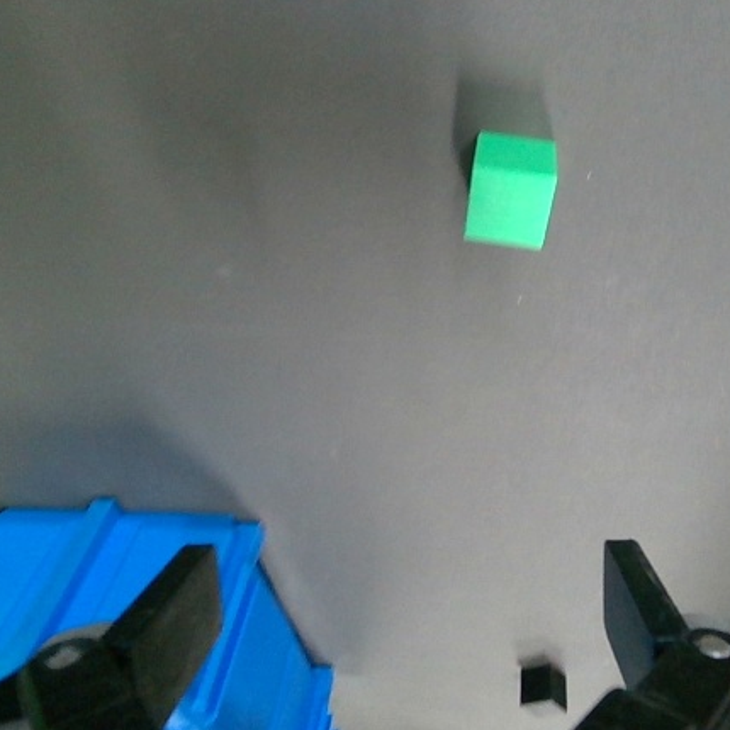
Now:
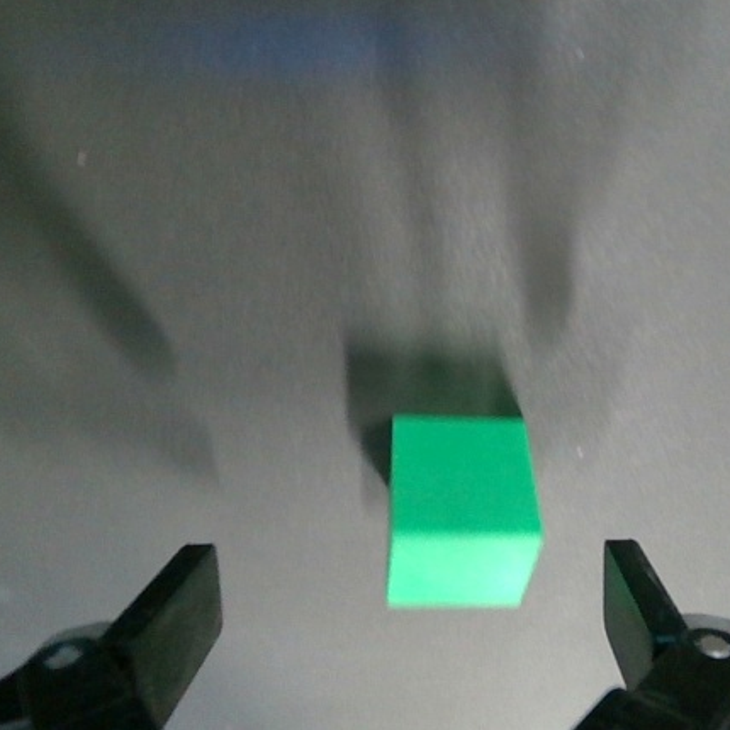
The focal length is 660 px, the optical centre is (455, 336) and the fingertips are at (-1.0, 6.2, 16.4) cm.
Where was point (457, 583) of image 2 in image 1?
[505, 222]
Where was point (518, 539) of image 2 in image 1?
[541, 177]
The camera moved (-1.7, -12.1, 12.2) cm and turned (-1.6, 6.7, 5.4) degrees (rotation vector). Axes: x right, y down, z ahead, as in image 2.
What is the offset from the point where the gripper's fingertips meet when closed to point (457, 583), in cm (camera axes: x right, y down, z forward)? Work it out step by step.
Same point in image 1: (505, 222)
Lens distortion: small
Without the rotation = (505, 222) rotated by (1.6, -6.7, -5.4) degrees = (416, 202)
Parallax in y = 202 − 583 = -381 px
Pixels from centre = 202 − 336 = -134 px
Depth = (focal length × move down − pixels from centre × move ahead) ÷ parallax = (660 × (-12.1) − (-134) × 12.2) ÷ (-381) = (-7986 − (-1634.8)) ÷ (-381) = -6351.2 ÷ (-381) = 16.7 cm
Right of the camera = (x − centre x) × depth ÷ focal length = (457 − 455) × 16.7 ÷ 660 = 0.1 cm
Down from the camera = (y − centre y) × depth ÷ focal length = (583 − 336) × 16.7 ÷ 660 = 6.2 cm
Offset = (right, down, depth) − fingertips = (0.1, 6.2, 16.7) − (-1.0, 6.2, 16.4) = (1.1, 0.0, 0.3) cm
If I closed now, would that point be between the fingertips? yes
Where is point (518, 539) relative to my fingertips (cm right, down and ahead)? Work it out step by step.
Same point in image 1: (541, 177)
Lens distortion: small
Without the rotation = (541, 177) rotated by (1.6, -6.7, -5.4) degrees = (448, 155)
Parallax in y = 155 − 539 = -384 px
Pixels from centre = 155 − 336 = -181 px
Depth = (focal length × move down − pixels from centre × move ahead) ÷ parallax = (660 × (-12.1) − (-181) × 12.2) ÷ (-384) = (-7986 − (-2208.2)) ÷ (-384) = -5777.8 ÷ (-384) = 15.0 cm
Right of the camera = (x − centre x) × depth ÷ focal length = (518 − 455) × 15.0 ÷ 660 = 1.4 cm
Down from the camera = (y − centre y) × depth ÷ focal length = (539 − 336) × 15.0 ÷ 660 = 4.6 cm
Offset = (right, down, depth) − fingertips = (1.4, 4.6, 15.0) − (-1.0, 6.2, 16.4) = (2.4, -1.6, -1.4) cm
If I closed now, would that point be between the fingertips? maybe
